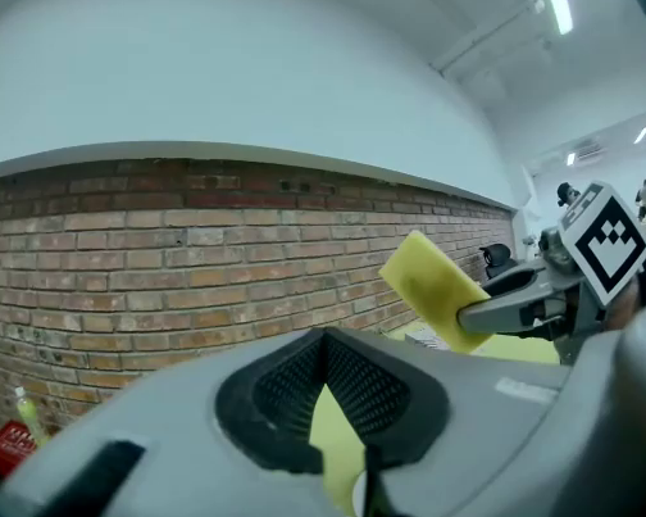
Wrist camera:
What depth would a depth sensor at the camera report for the sponge near (435,284)?

20.1 cm

What's the camera depth reading for the point at (441,298)?

19.8 cm

depth of the point at (480,154)

128.8 cm

Depth estimate for the point at (296,203), please.

65.0 cm

Looking at this photo, would you say the point at (369,166) is nearer to the camera than the point at (477,177)?

Yes

How far is it from the point at (181,243) over to the sponge near (435,284)?

60.2 cm

